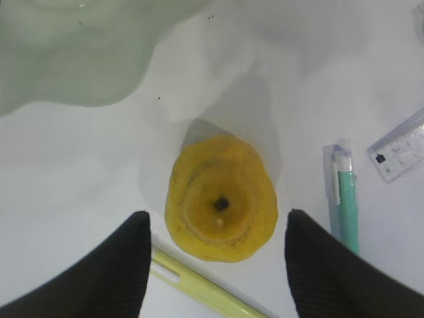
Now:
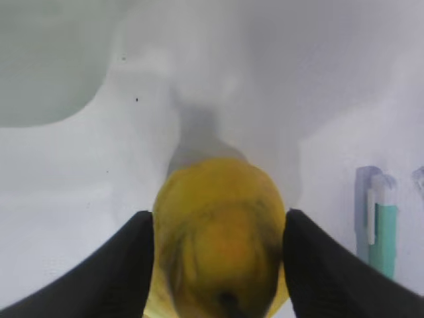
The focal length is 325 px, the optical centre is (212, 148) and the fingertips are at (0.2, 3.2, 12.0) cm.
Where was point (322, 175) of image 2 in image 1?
[297, 152]
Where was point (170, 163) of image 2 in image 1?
[181, 143]
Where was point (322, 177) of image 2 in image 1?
[298, 154]
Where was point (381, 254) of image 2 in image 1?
[346, 210]
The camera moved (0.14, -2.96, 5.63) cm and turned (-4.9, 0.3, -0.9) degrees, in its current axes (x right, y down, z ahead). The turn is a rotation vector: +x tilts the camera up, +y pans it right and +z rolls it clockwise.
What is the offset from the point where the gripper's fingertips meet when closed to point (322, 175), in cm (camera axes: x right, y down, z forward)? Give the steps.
Match in image 1: (297, 152)
Lens distortion: small
Corrected for the turn = (297, 152) rotated by (4.9, -0.3, 0.9) degrees = (296, 126)
Disparity in y = 126 - 175 = -49 px
Pixels from centre = 126 - 148 = -22 px
Depth = (focal length × move down - pixels from centre × move ahead) / disparity = (325 × (-2.96) - (-22) × 5.63) / (-49) = (-962 - (-123.86)) / (-49) = -838.14 / (-49) = 17.1 cm
Right of the camera = (x - centre x) × depth / focal length = (322 - 212) × 17.1 / 325 = 5.8 cm
Down from the camera = (y - centre y) × depth / focal length = (175 - 148) × 17.1 / 325 = 1.4 cm
From the fingertips = (right, down, depth) - fingertips = (5.8, 1.4, 17.1) - (0.2, 3.2, 12.0) = (5.6, -1.8, 5.1) cm
If I closed now, would that point be between the fingertips? no
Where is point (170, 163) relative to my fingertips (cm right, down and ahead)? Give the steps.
Match in image 1: (181, 143)
Lens distortion: small
Corrected for the turn = (181, 143) rotated by (4.9, -0.3, 0.9) degrees = (179, 115)
Disparity in y = 115 - 163 = -48 px
Pixels from centre = 115 - 148 = -33 px
Depth = (focal length × move down - pixels from centre × move ahead) / disparity = (325 × (-2.96) - (-33) × 5.63) / (-48) = (-962 - (-185.79)) / (-48) = -776.21 / (-48) = 16.2 cm
Right of the camera = (x - centre x) × depth / focal length = (170 - 212) × 16.2 / 325 = -2.1 cm
Down from the camera = (y - centre y) × depth / focal length = (163 - 148) × 16.2 / 325 = 0.7 cm
From the fingertips = (right, down, depth) - fingertips = (-2.1, 0.7, 16.2) - (0.2, 3.2, 12.0) = (-2.3, -2.5, 4.2) cm
If I closed now, would that point be between the fingertips? no
